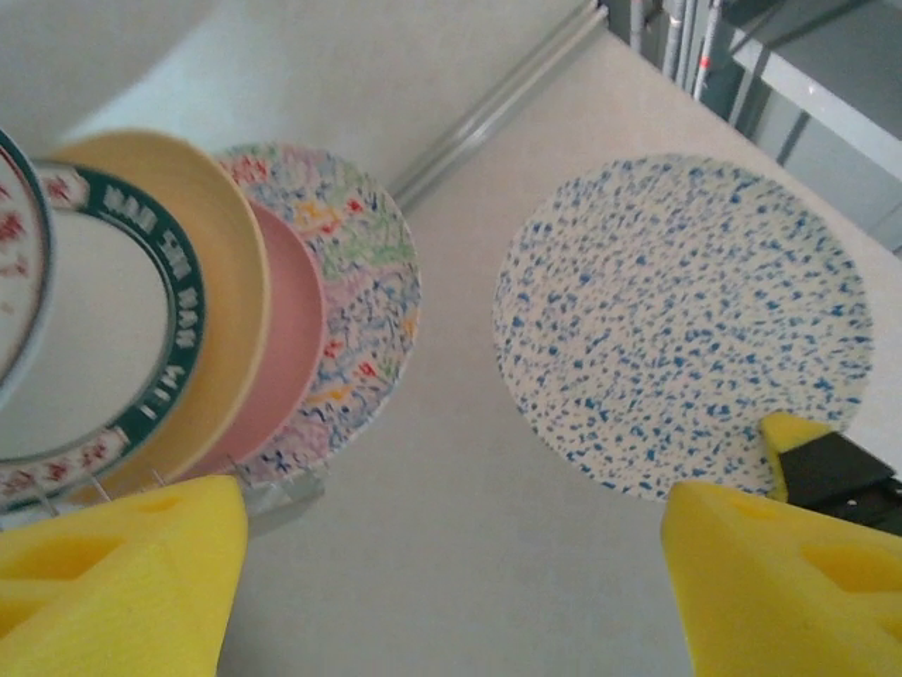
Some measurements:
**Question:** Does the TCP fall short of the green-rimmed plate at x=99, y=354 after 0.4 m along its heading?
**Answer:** no

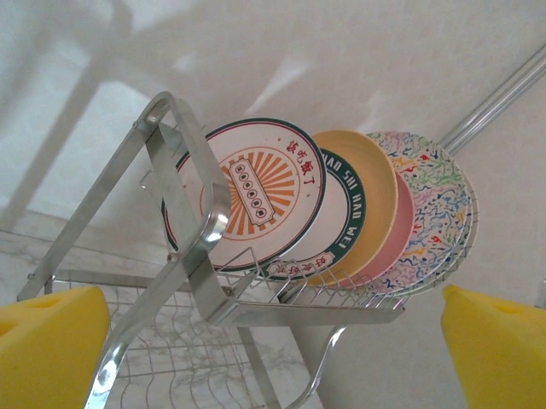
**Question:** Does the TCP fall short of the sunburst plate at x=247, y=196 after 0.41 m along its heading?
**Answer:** no

